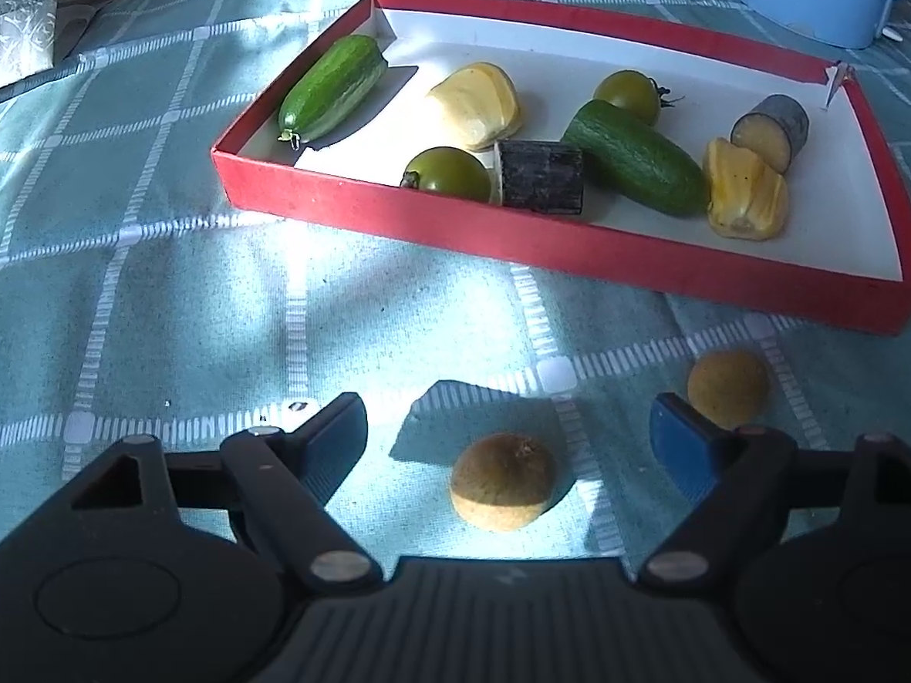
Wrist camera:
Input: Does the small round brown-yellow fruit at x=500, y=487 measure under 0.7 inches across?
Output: Nope
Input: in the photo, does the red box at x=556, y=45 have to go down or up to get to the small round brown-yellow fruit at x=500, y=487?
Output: Down
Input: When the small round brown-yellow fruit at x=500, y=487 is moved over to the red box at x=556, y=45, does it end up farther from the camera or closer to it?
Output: Farther
